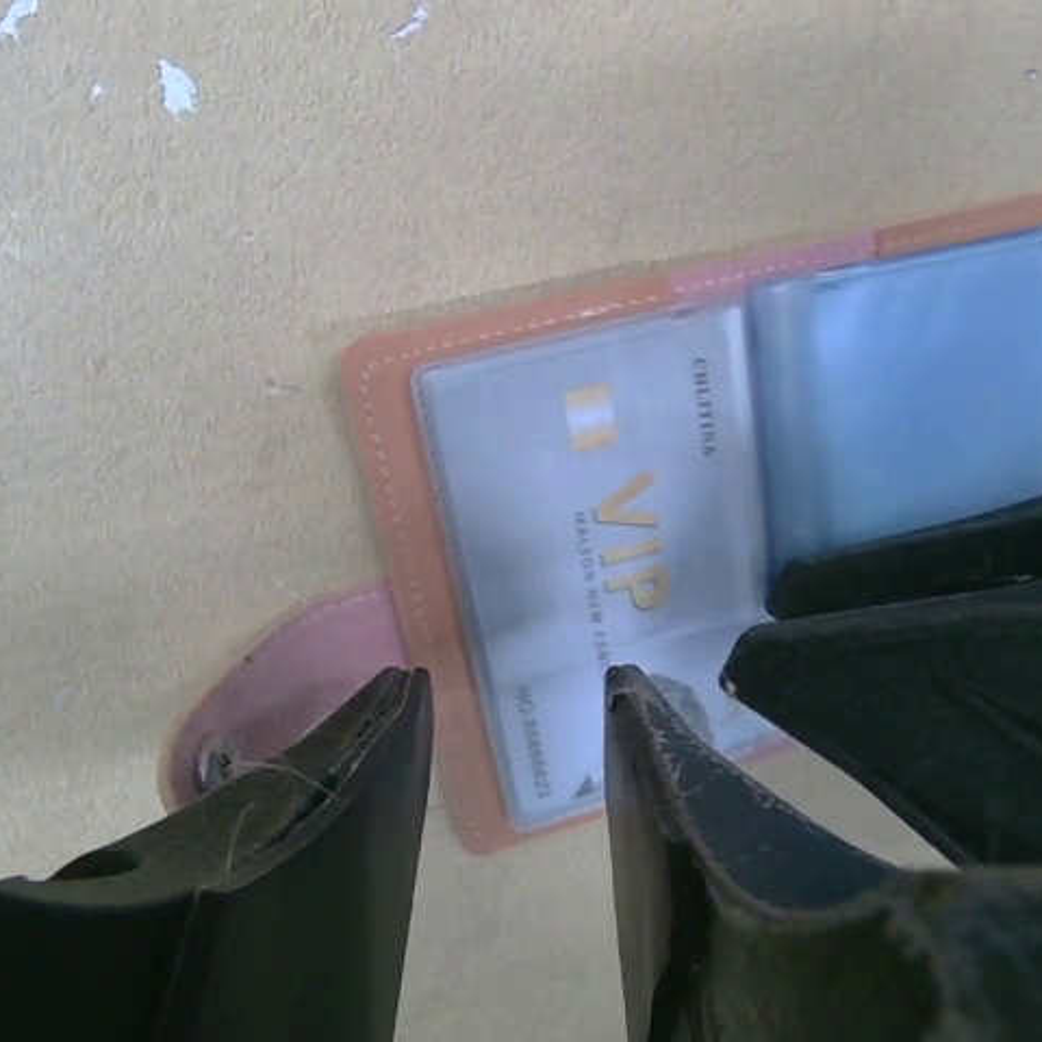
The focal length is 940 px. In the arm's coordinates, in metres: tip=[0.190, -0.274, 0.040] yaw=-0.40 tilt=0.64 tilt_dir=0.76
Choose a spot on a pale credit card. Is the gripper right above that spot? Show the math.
Pale credit card: at (585, 543)
Where the gripper would land: (476, 625)
Error right in the picture: about 0.021 m
Error up in the picture: about 0.014 m
Picture right, in the arm's axes = (cos(yaw), sin(yaw)) = (cos(-0.40), sin(-0.40)) = (0.921, -0.389)
Picture up, in the arm's axes = (-sin(yaw), cos(yaw)) = (0.389, 0.921)
Move = error right * picture right + error up * picture up = 0.021 * (0.921, -0.389) + 0.014 * (0.389, 0.921) = (0.025, 0.005) m
Target = tip + move = (0.190, -0.274) + (0.025, 0.005) = (0.215, -0.269) m
Length of the move = sqrt(0.025^2 + 0.005^2) = 0.025 m
Lined up (within 0.02 m)? 0.025 >= 0.02, so no
